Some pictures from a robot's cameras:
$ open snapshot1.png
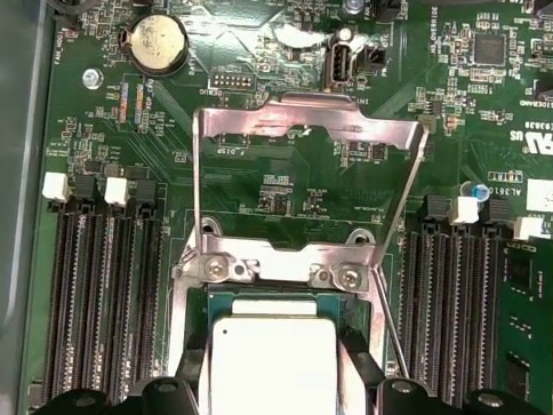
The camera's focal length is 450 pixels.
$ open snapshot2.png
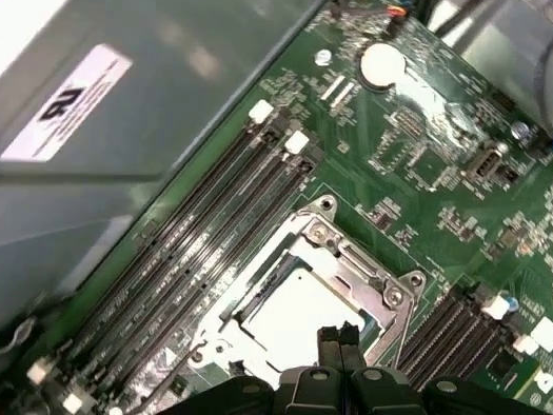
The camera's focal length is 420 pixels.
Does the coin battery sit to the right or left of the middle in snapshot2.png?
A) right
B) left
A
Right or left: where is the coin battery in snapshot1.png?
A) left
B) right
A
